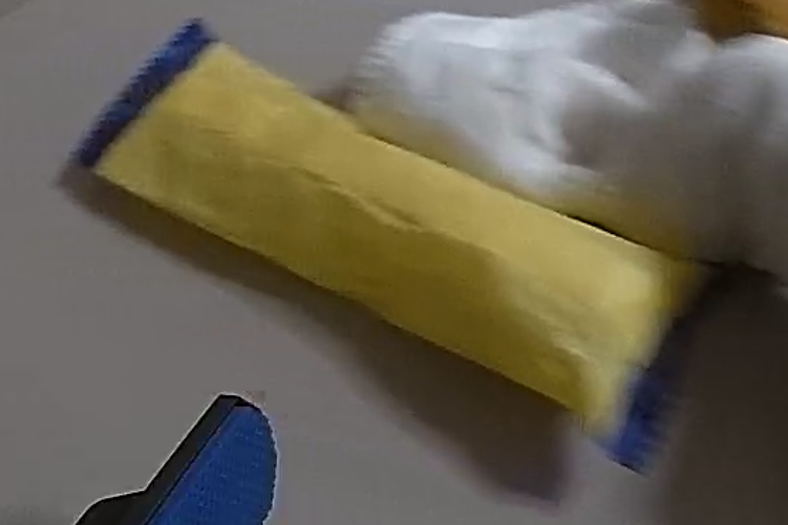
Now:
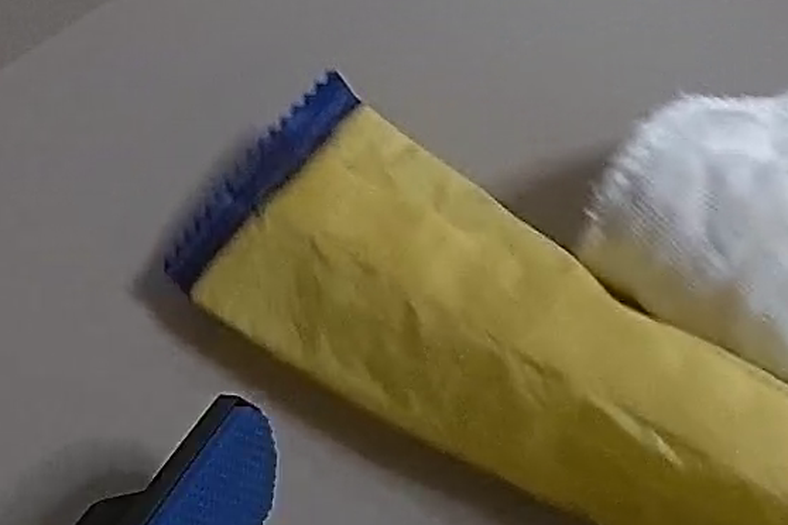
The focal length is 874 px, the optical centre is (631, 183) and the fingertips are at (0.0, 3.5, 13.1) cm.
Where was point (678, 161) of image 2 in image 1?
[419, 48]
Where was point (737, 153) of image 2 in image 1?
[465, 43]
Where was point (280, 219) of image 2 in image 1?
[156, 113]
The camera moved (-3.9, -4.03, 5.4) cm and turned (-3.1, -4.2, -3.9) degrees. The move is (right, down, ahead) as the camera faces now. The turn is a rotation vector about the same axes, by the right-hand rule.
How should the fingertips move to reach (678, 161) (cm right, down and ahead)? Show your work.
In image 1: (419, 48)
Lens distortion: small
Corrected for the turn = (419, 48) rotated by (3.1, 4.2, 3.9) degrees = (495, -10)
Disparity in x = 495 - 678 = -183 px
Pixels from centre = 495 - 631 = -136 px
Depth = (focal length × move right - pixels from centre × move ahead) / disparity = (874 × (-3.9) - (-136) × 5.4) / (-183) = (-3408.6 - (-734.4)) / (-183) = -2674.2 / (-183) = 14.6 cm
Right of the camera = (x - centre x) × depth / focal length = (678 - 631) × 14.6 / 874 = 0.8 cm
Down from the camera = (y - centre y) × depth / focal length = (161 - 183) × 14.6 / 874 = -0.4 cm
From the fingertips = (right, down, depth) - fingertips = (0.8, -0.4, 14.6) - (0.0, 3.5, 13.1) = (0.8, -3.9, 1.5) cm
Between the fingers? no
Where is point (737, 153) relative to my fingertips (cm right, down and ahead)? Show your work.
In image 1: (465, 43)
Lens distortion: small
Corrected for the turn = (465, 43) rotated by (3.1, 4.2, 3.9) degrees = (541, -13)
Disparity in x = 541 - 737 = -196 px
Pixels from centre = 541 - 631 = -90 px
Depth = (focal length × move right - pixels from centre × move ahead) / disparity = (874 × (-3.9) - (-90) × 5.4) / (-196) = (-3408.6 - (-486)) / (-196) = -2922.6 / (-196) = 14.9 cm
Right of the camera = (x - centre x) × depth / focal length = (737 - 631) × 14.9 / 874 = 1.8 cm
Down from the camera = (y - centre y) × depth / focal length = (153 - 183) × 14.9 / 874 = -0.5 cm
From the fingertips = (right, down, depth) - fingertips = (1.8, -0.5, 14.9) - (0.0, 3.5, 13.1) = (1.8, -4.0, 1.8) cm
Between the fingers? no
